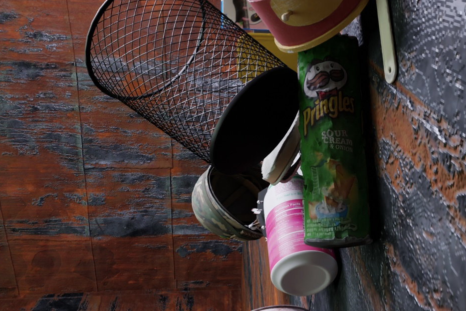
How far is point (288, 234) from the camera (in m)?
0.604
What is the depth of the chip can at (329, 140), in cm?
48.6
